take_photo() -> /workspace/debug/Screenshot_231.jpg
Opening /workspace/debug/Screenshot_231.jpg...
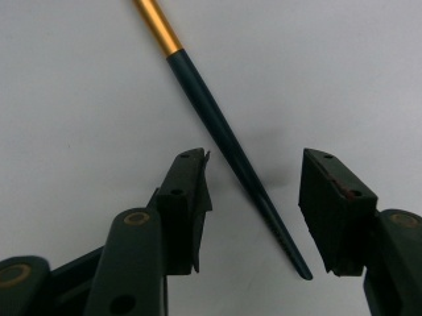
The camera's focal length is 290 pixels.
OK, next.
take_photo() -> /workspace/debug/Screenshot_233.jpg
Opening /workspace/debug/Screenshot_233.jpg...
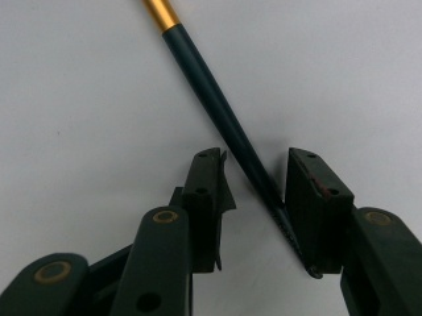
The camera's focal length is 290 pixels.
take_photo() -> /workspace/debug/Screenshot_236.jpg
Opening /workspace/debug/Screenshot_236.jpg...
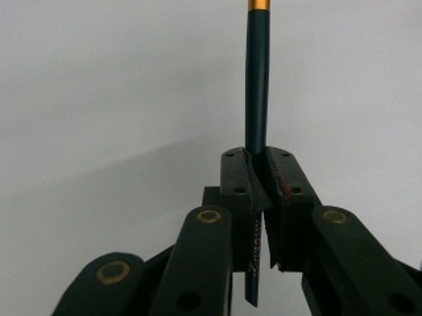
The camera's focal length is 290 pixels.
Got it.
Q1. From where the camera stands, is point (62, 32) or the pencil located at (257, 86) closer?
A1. The pencil located at (257, 86), it seems.

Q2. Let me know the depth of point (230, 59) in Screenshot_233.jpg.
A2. The depth is 9.6 cm.

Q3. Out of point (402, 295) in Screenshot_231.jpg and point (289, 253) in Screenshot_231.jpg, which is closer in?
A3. Point (402, 295) in Screenshot_231.jpg is closest.

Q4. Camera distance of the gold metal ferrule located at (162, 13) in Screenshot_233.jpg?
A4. Estimated at 8.8 cm.

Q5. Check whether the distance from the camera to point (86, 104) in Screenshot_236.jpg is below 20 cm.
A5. yes

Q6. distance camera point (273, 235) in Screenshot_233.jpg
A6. The depth is 11.3 cm.

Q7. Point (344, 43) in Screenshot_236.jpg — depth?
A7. 15.0 cm from the camera.

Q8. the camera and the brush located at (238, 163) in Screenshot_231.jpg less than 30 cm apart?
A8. yes

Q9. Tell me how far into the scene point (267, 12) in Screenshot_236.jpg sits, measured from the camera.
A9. Around 7.9 cm.

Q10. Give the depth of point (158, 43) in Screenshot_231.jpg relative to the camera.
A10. The camera is 10.4 cm from point (158, 43) in Screenshot_231.jpg.

